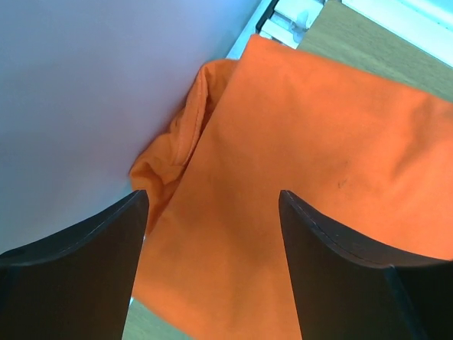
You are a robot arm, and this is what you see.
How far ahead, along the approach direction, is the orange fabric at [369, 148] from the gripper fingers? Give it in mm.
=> About 47 mm, forward only.
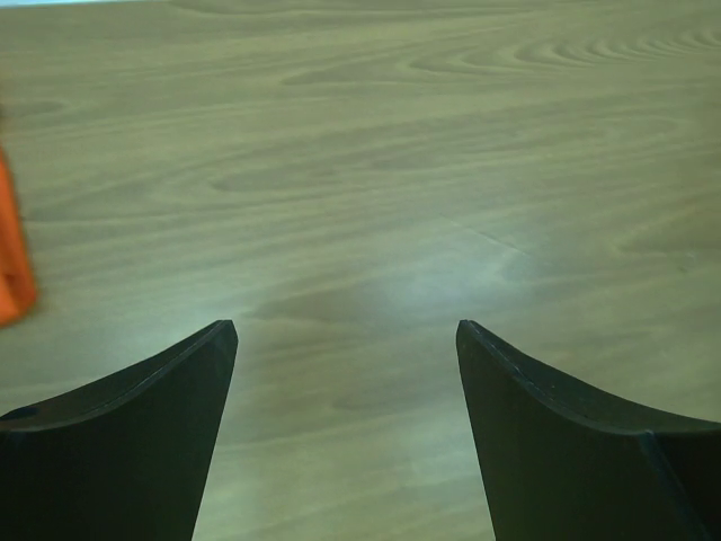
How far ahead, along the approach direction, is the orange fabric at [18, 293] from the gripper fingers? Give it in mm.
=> About 82 mm, forward only.
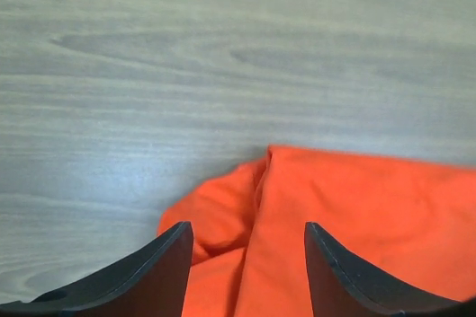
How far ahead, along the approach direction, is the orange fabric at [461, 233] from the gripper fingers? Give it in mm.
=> About 61 mm, forward only.
